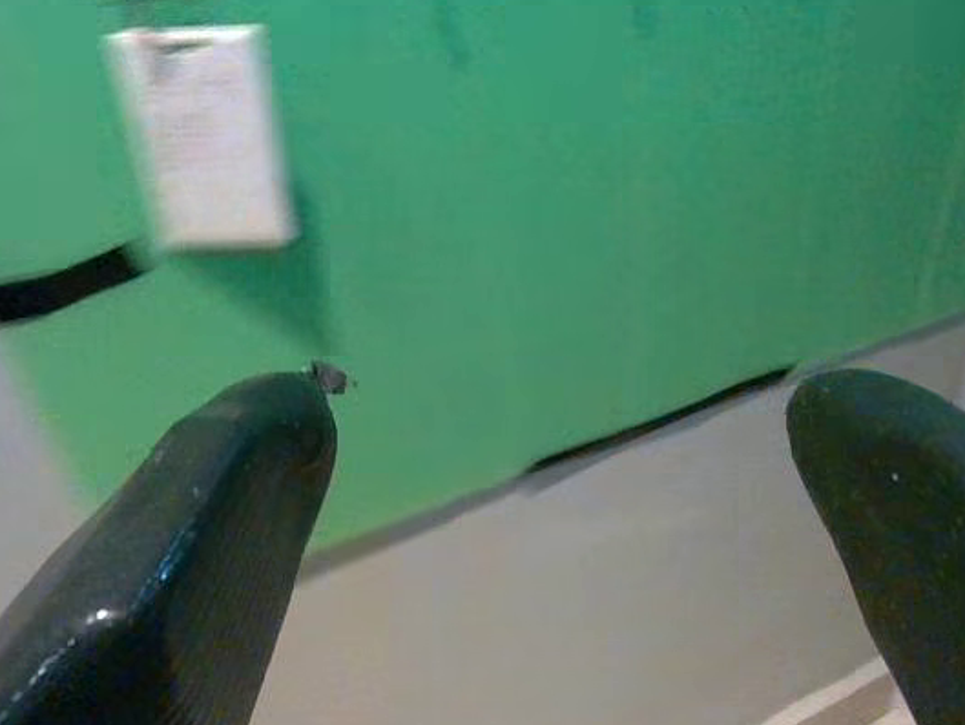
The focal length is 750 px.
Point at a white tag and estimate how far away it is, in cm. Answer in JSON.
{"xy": [196, 84], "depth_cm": 25.0}
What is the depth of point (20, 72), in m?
0.235
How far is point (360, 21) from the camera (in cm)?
27.1
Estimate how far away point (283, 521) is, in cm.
7.9
